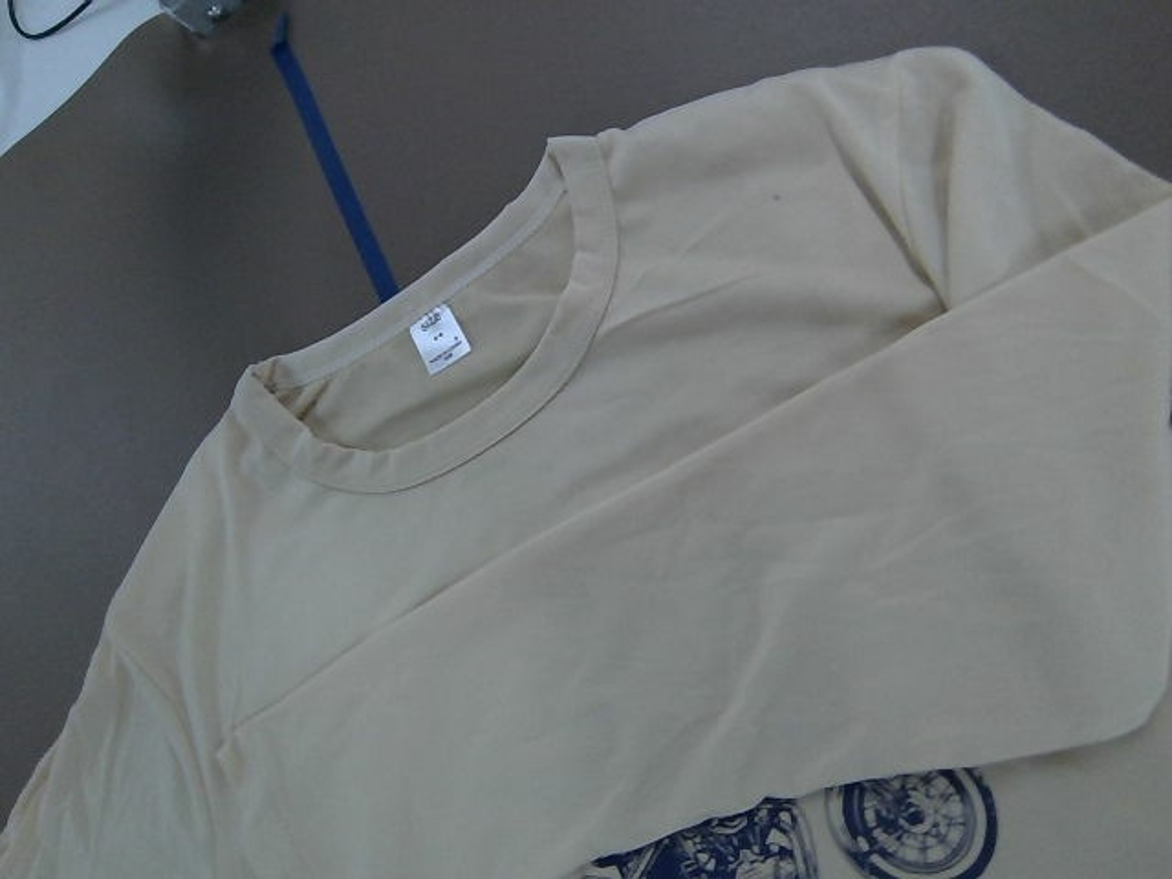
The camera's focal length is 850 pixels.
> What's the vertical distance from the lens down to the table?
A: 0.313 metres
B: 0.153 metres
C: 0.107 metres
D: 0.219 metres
A: 0.313 metres
